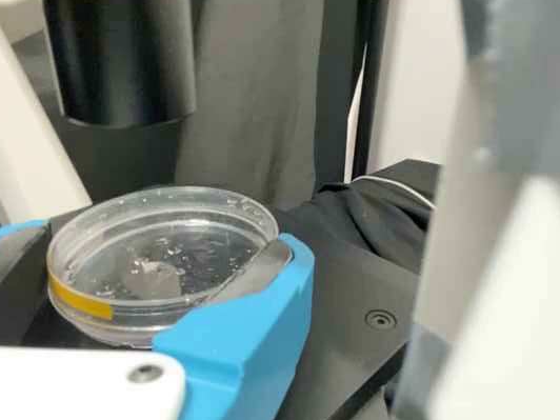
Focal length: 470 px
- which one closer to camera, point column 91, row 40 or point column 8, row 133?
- Point column 91, row 40
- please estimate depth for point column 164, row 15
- 13.4 cm
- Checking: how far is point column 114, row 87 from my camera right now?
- 13.7 cm
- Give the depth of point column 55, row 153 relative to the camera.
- 26.3 cm
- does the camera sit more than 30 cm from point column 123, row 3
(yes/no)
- No
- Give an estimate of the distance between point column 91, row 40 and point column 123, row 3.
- 1.4 cm
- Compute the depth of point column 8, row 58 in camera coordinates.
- 27.4 cm
